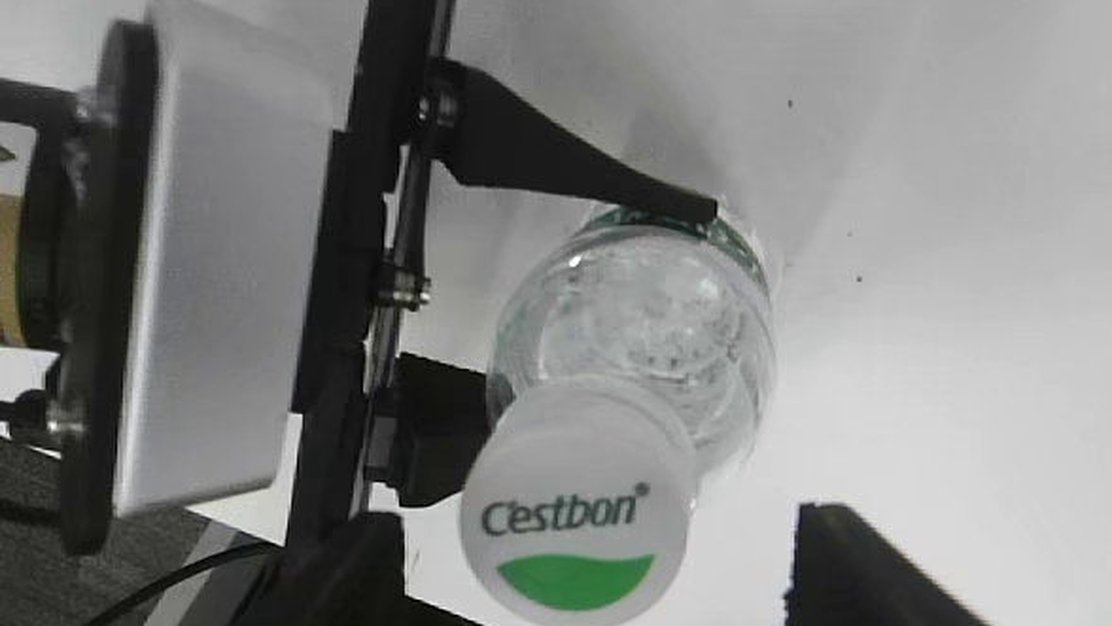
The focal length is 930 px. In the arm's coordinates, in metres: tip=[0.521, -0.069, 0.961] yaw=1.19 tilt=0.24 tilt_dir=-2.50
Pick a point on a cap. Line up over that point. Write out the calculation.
Cap: at (575, 532)
Spot straight below the gripper: (602, 574)
Gap right in the image: about -0.003 m
Gap up in the image: about 0.005 m
Image right, in the arm's axes = (cos(yaw), sin(yaw)) = (cos(1.19), sin(1.19)) = (0.372, 0.928)
Image up, in the arm's axes = (-sin(yaw), cos(yaw)) = (-0.928, 0.372)
Move = gap right * image right + gap up * image up = -0.003 * (0.372, 0.928) + 0.005 * (-0.928, 0.372) = (-0.006, -0.001) m
Target = tip + move = (0.521, -0.069) + (-0.006, -0.001) = (0.515, -0.070) m
Length of the move = sqrt((-0.006)^2 + (-0.001)^2) = 0.006 m
Lined up already (within 0.02 m)? 0.006 < 0.02, so yes
